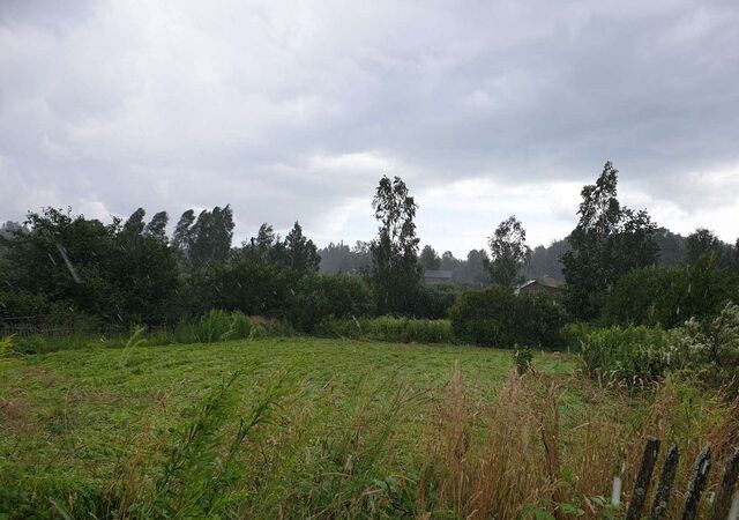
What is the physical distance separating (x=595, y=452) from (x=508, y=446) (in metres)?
0.58

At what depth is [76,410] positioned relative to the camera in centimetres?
311

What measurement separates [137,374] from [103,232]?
9881 millimetres

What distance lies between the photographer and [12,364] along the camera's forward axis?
224cm

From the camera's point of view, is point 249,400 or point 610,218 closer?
point 249,400

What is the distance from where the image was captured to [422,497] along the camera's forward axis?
214cm

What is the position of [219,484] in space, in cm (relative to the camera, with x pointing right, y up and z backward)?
(-59, -88, -176)

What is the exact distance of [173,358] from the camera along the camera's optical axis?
27.6 feet

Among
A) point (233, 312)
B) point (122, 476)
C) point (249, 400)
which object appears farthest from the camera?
point (233, 312)

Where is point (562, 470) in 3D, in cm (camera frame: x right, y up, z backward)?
(102, -111, -237)

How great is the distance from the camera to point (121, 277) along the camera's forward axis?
47.2ft

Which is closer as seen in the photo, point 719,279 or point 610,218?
point 719,279

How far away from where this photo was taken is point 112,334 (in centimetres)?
1241

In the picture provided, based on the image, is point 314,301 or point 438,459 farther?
point 314,301

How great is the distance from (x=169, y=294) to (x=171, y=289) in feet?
0.68

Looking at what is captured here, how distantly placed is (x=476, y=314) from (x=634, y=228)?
324 inches

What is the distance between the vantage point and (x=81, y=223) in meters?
14.2

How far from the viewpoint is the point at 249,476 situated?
6.67ft

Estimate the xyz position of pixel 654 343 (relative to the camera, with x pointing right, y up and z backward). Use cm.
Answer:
(447, -131, -707)

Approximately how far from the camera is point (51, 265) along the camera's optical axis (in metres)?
13.4

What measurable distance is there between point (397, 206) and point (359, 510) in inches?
782

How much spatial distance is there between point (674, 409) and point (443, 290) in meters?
24.7

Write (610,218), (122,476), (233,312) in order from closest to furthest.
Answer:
(122,476), (233,312), (610,218)
